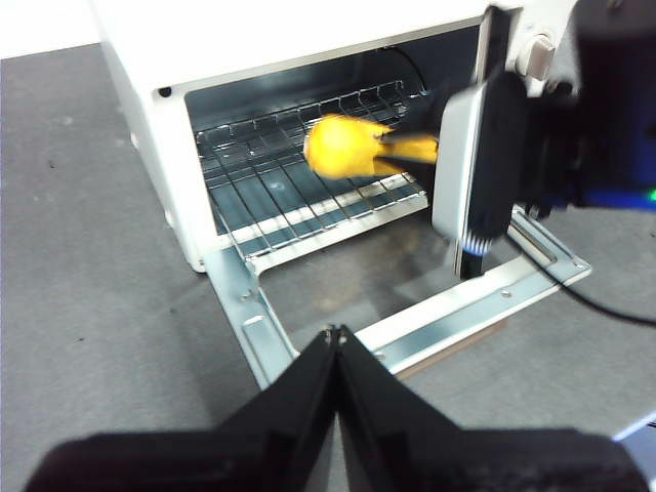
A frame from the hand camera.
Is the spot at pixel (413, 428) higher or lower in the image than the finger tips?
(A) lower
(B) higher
(A)

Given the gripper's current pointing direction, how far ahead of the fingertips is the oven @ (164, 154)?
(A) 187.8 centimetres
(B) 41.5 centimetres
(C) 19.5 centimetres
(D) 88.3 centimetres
(C)

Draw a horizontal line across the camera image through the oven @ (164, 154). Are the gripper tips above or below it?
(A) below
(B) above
(A)

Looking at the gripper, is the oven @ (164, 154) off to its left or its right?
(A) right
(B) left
(B)

